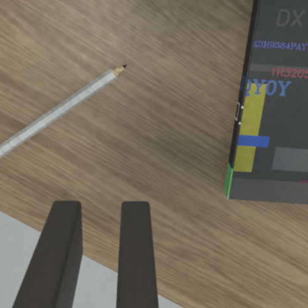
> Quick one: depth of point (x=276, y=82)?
25.2 centimetres.
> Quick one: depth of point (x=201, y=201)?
29.7 centimetres.
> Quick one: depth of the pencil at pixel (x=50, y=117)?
26.4 centimetres.
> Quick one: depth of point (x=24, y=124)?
27.3 centimetres.
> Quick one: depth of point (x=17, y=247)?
129.8 centimetres.
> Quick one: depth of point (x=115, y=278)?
134.6 centimetres.
